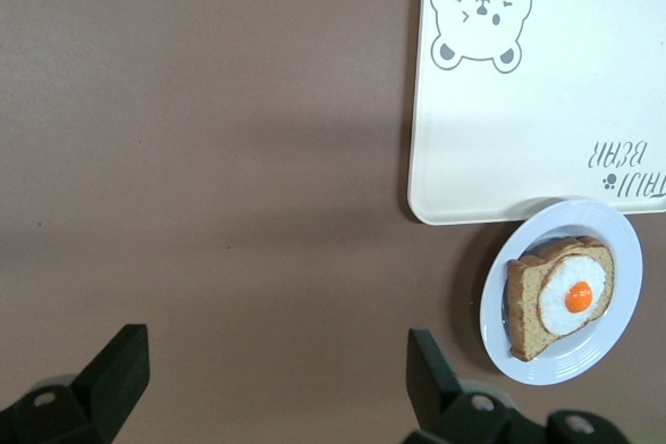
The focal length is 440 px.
Estimate the straight-line distance from the gripper tips to the bread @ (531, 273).
(A) 131 mm
(B) 221 mm
(C) 77 mm
(D) 375 mm
(D) 375 mm

